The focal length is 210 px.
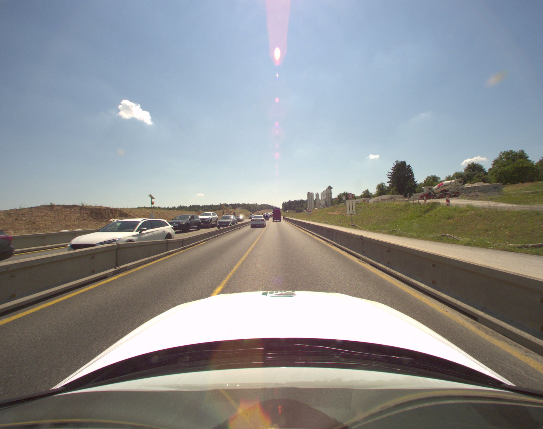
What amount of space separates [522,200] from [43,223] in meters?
78.6

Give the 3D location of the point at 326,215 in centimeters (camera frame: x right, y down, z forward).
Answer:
(1474, 20, 5475)

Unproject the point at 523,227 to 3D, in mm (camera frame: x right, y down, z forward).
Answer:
(14153, 717, 11232)

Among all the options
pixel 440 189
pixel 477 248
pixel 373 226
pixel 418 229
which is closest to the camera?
pixel 477 248

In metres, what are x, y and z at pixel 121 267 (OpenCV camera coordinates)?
(-4.11, 1.44, 5.76)

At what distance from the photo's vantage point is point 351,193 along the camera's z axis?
1079 inches

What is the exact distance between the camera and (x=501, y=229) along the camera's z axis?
12111 mm

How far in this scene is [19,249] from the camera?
22.9 feet

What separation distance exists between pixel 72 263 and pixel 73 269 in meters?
0.12

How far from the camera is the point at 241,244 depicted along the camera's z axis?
1098cm

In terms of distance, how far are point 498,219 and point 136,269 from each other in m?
20.4

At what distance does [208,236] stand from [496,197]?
39.4 meters

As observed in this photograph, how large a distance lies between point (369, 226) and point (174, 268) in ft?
68.8

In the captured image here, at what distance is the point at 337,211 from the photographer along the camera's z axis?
51722mm

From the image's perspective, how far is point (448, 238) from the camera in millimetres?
11745

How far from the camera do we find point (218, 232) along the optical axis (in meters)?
15.4

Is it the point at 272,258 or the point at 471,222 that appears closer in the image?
the point at 272,258

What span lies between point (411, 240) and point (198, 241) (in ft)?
38.8

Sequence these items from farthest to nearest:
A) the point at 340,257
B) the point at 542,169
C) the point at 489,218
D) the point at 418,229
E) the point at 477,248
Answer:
the point at 542,169 → the point at 418,229 → the point at 489,218 → the point at 477,248 → the point at 340,257

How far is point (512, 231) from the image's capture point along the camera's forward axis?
1129 centimetres

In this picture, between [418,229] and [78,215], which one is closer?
[418,229]

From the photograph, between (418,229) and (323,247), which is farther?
(418,229)

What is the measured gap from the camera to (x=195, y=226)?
21.2 meters
